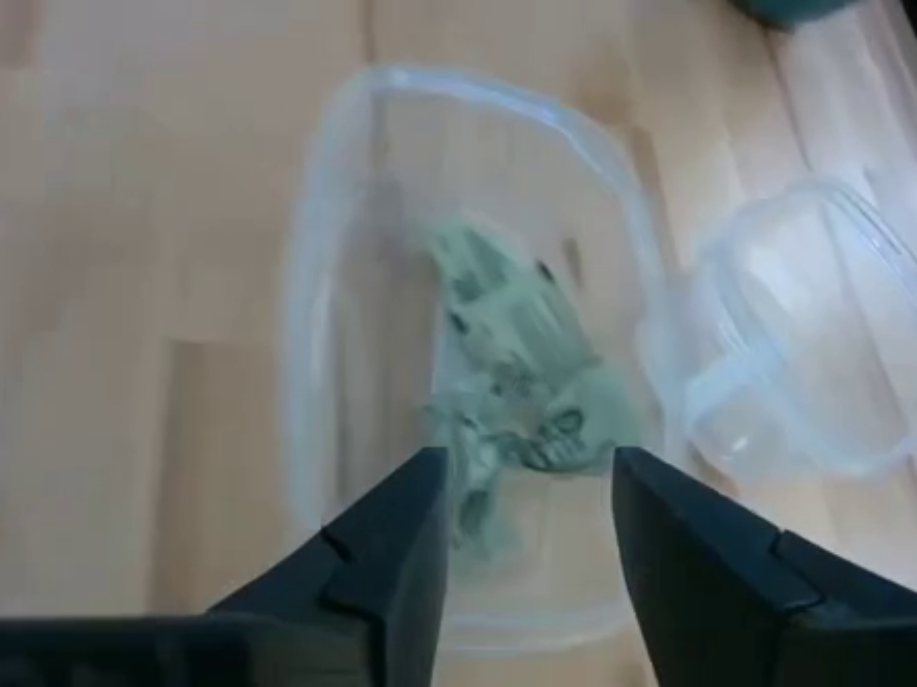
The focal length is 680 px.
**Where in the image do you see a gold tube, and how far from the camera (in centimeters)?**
I can't spot any gold tube.

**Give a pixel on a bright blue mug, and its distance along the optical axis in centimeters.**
I can't answer that: there isn't a bright blue mug in the photo.

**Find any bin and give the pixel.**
344,373

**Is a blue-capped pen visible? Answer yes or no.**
no

